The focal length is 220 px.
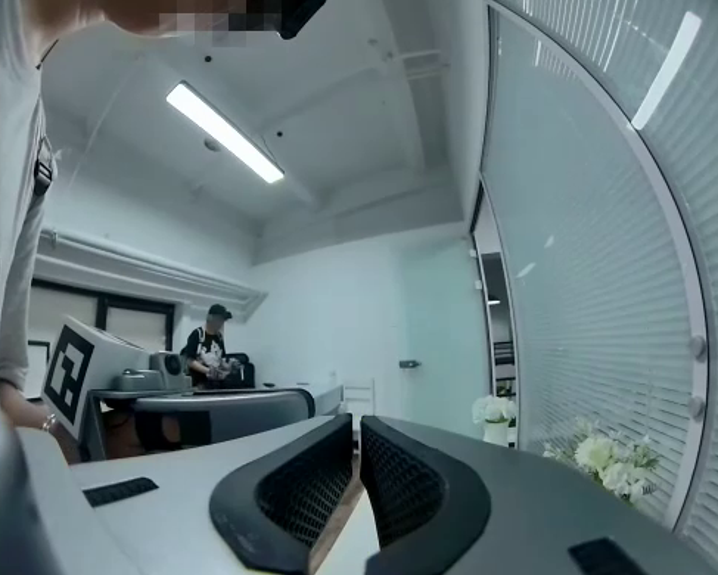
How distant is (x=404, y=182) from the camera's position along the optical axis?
2.69 metres

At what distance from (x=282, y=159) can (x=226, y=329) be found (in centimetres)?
239.5

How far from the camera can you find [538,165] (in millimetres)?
636

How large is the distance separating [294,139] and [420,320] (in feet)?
7.90

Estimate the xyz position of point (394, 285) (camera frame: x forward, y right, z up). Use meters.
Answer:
(2.434, 0.391, 0.026)

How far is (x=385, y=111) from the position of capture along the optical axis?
194.8 cm

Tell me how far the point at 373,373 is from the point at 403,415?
1.791 ft

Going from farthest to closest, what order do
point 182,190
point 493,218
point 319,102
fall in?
1. point 182,190
2. point 319,102
3. point 493,218

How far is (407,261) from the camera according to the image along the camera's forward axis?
2434 mm

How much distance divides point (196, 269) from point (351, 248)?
1817 mm

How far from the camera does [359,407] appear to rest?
7.477 ft

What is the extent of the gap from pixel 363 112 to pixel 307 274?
199.4 centimetres

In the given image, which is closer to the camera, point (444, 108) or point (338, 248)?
point (444, 108)

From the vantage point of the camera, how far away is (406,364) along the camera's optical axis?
84.16 inches

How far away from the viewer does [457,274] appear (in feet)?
7.24

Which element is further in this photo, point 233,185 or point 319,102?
point 233,185

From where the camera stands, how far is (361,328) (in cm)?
246.3

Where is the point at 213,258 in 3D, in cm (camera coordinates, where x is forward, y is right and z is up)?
(267.8, -196.3, 41.4)

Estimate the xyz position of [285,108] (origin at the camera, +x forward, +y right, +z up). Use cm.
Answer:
(179.4, -70.1, 174.6)

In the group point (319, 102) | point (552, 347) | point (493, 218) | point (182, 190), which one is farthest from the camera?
point (182, 190)

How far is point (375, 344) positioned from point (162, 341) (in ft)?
8.69

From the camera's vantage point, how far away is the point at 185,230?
230.6 cm
